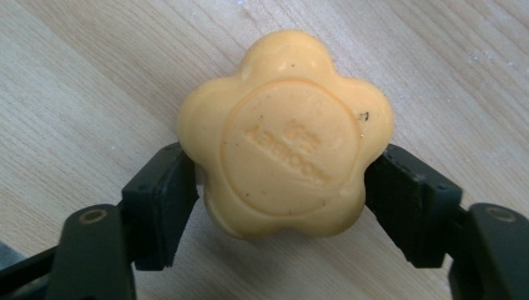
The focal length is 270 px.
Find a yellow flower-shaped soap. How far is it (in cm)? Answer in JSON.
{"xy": [285, 125], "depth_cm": 6.5}
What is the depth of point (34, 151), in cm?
10.6
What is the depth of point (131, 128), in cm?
10.6
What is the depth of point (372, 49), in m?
0.104
